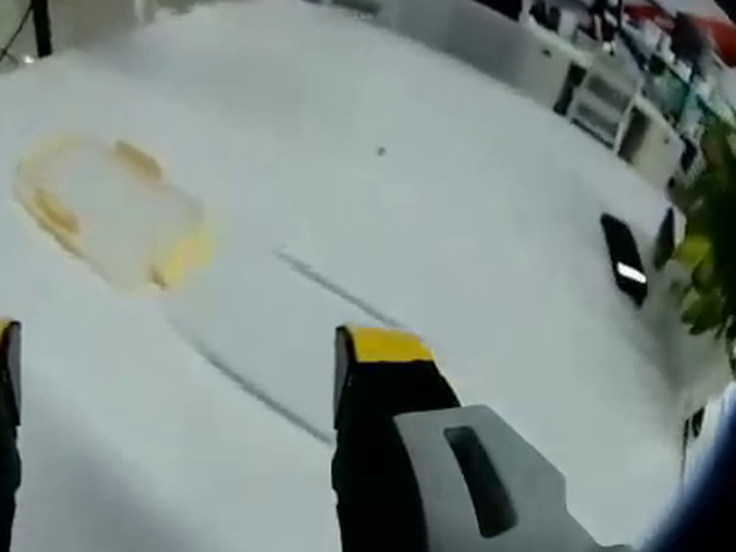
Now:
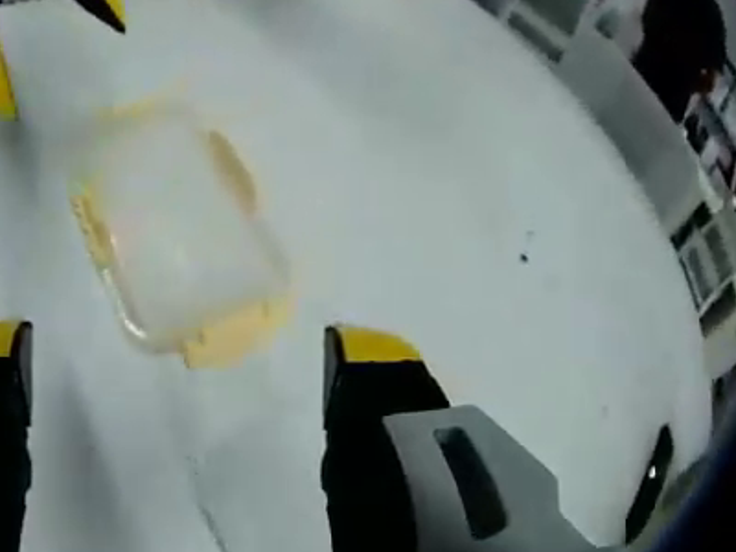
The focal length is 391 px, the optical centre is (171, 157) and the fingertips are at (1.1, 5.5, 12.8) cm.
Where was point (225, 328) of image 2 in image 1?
[173, 257]
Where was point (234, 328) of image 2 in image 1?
[179, 253]
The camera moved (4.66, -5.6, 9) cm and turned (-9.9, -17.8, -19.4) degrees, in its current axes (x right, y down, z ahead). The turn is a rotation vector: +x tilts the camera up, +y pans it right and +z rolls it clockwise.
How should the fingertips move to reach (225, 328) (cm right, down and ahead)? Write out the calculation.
Same point in image 1: (173, 257)
Lens distortion: too large to triangulate
Estimated depth: about 20.2 cm
Right of the camera: about 3.0 cm
Down from the camera: about 9.6 cm
Offset = (right, down, depth) - fingertips = (3.0, 9.6, 20.2) - (1.1, 5.5, 12.8) = (1.9, 4.1, 7.4) cm
Between the fingers? no
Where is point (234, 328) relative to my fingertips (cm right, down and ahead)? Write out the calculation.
Same point in image 1: (179, 253)
Lens distortion: too large to triangulate
Estimated depth: about 20.2 cm
Right of the camera: about 3.5 cm
Down from the camera: about 9.6 cm
Offset = (right, down, depth) - fingertips = (3.5, 9.6, 20.2) - (1.1, 5.5, 12.8) = (2.4, 4.1, 7.4) cm
Between the fingers? no
